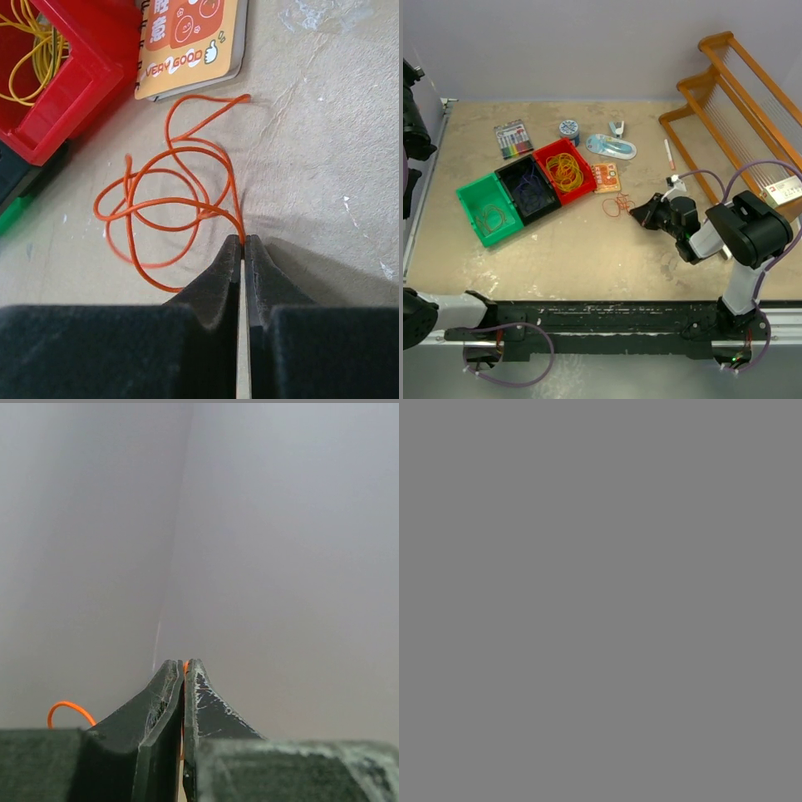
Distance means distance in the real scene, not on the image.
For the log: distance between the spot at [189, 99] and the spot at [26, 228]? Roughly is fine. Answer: around 26 centimetres
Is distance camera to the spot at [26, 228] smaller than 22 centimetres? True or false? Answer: false
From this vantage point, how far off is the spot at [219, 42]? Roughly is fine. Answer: around 17 centimetres
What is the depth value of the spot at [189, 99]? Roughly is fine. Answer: around 20 centimetres
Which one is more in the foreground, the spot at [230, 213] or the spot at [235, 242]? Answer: the spot at [235, 242]
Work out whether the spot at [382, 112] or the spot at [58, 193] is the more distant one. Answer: the spot at [58, 193]
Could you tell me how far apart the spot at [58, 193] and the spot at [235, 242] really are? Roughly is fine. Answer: around 24 centimetres
